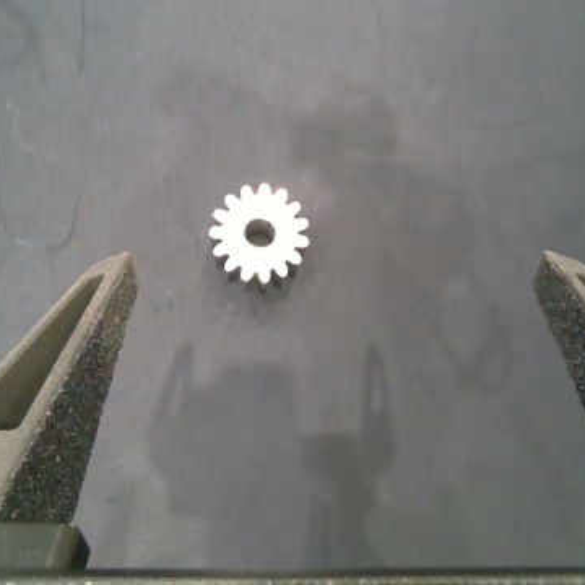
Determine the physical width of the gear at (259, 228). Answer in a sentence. The real width of the gear at (259, 228) is roughly 4.6 cm.
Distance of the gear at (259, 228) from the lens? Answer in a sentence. The estimated depth of the gear at (259, 228) from the camera is 27.5 cm.
